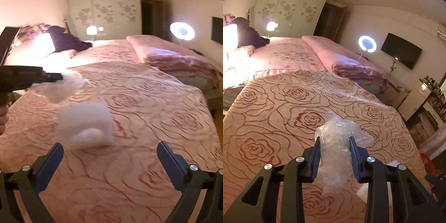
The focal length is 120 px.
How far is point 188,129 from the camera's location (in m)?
0.213

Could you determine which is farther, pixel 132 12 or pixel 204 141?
pixel 132 12

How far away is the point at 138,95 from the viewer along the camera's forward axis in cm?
30.5

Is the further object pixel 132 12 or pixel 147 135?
pixel 132 12

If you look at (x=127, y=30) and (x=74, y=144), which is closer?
(x=74, y=144)

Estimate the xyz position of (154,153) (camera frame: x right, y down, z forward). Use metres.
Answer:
(0.074, 0.071, 0.182)

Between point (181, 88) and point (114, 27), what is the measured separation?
3660 mm

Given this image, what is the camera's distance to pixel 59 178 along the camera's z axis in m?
0.151

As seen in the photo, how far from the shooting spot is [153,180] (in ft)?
0.485

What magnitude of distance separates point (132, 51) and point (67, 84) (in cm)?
123.4

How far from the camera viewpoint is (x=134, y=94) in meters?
0.310

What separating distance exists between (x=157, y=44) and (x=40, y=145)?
4.396 ft

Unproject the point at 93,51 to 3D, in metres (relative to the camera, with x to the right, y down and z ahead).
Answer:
(-0.223, -0.753, 1.332)

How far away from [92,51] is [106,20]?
8.102ft

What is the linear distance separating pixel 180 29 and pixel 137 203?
1275 millimetres

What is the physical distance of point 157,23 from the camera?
280.0 centimetres

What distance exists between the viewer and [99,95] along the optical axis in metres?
0.311

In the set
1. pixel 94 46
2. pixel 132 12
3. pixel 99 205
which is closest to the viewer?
pixel 99 205

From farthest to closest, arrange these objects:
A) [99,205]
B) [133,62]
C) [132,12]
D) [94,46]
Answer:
[132,12] > [94,46] > [133,62] > [99,205]

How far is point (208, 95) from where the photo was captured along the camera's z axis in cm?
83.1

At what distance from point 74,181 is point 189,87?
0.430m

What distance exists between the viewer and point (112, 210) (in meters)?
0.116

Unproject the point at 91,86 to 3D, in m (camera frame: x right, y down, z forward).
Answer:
(-0.060, -0.078, 0.351)
